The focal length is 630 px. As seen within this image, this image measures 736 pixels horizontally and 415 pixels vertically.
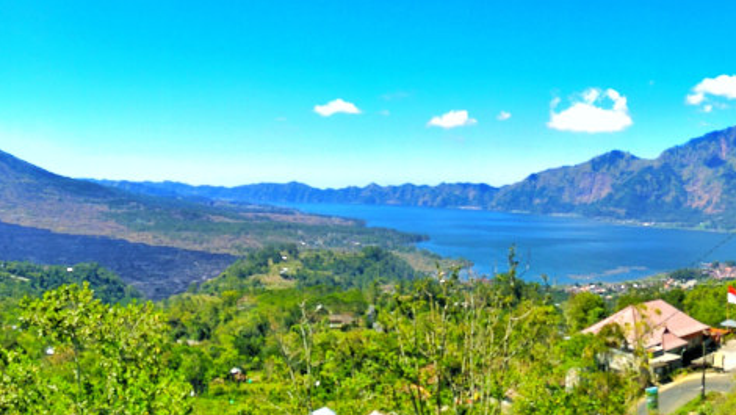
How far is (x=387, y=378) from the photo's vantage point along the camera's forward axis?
7216mm

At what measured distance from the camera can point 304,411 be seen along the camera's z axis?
6.46 m

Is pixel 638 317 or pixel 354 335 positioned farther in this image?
pixel 638 317

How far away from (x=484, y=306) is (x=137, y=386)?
14.3 ft

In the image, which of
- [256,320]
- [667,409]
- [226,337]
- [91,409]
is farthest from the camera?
[256,320]

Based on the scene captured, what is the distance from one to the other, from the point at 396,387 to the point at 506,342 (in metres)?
1.43

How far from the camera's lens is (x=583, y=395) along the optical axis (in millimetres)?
11605

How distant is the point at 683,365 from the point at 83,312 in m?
33.6

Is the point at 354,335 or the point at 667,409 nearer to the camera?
the point at 354,335

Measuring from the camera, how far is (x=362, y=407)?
6.94m

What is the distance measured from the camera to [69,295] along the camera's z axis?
7.14 m

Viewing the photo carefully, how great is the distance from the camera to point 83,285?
24.0 ft

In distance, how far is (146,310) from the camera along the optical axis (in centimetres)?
729

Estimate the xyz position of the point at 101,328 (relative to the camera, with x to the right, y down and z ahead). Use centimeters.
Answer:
(-309, 138, 697)

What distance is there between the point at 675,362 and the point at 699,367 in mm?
1173

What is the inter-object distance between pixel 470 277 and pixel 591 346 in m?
23.8

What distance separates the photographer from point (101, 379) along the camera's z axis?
7.14 m

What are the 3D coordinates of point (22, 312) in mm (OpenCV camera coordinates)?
(-4032, 1216, 6957)

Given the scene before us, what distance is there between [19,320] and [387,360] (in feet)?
14.0

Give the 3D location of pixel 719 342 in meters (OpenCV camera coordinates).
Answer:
(19.09, 7.38, 36.31)

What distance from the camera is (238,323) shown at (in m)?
78.0

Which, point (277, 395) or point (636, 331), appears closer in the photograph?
point (277, 395)

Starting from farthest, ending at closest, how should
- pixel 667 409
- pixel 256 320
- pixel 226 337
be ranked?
pixel 256 320, pixel 226 337, pixel 667 409
